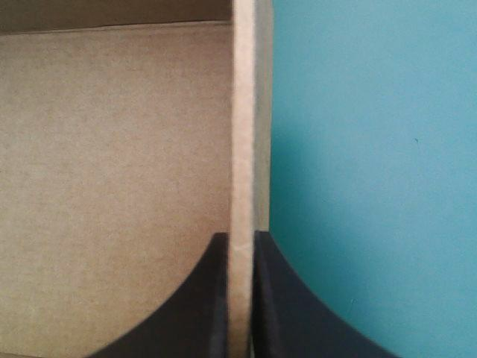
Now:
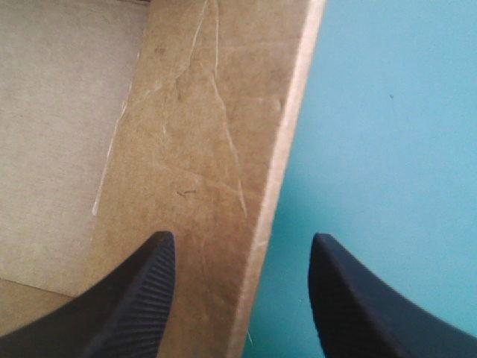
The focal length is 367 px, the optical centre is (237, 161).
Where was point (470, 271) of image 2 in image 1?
out of view
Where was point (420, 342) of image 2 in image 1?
on the gripper
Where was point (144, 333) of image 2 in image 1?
on the gripper
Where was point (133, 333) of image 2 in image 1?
on the gripper
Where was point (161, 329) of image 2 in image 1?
on the gripper
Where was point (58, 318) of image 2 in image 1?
on the gripper
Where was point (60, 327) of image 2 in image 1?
on the gripper
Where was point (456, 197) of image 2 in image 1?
out of view
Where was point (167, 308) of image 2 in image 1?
on the gripper
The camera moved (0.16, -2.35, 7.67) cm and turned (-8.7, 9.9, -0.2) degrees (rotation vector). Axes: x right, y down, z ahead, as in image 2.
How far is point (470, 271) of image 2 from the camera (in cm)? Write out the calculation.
Match in image 1: out of view, so can't triangulate
Depth ≈ 20.1 cm
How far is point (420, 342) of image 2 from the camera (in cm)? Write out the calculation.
Match in image 1: it moves with the camera, so can't triangulate
Depth ≈ 6.5 cm
